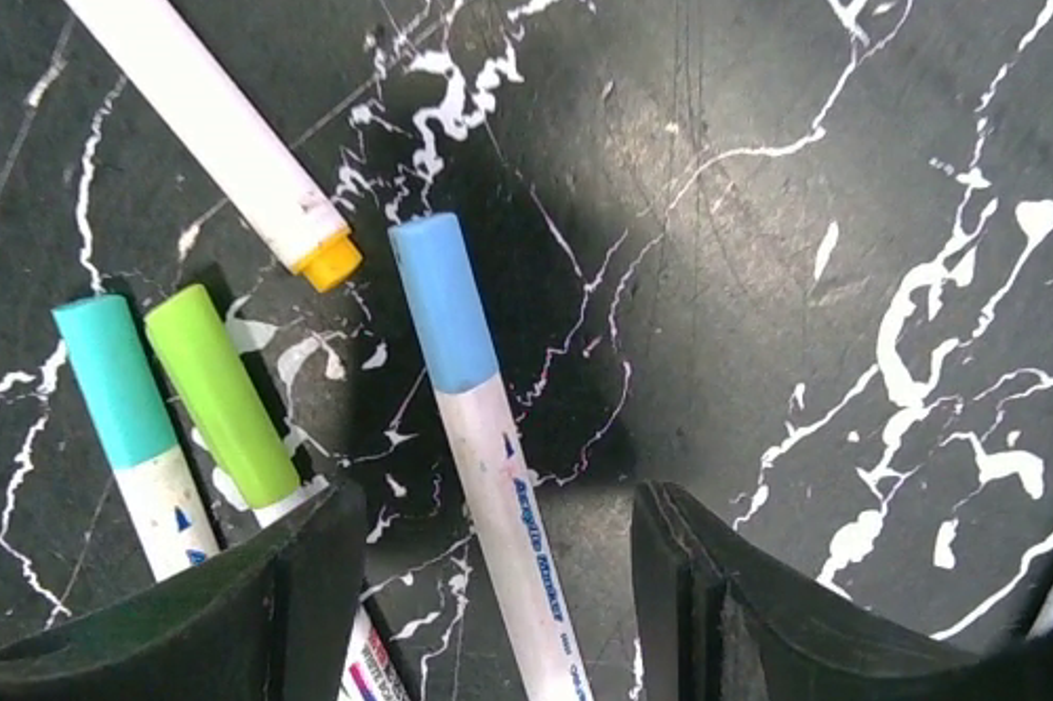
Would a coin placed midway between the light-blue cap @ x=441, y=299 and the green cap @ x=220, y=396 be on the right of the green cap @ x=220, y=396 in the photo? yes
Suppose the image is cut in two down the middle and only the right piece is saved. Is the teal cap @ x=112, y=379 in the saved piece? no
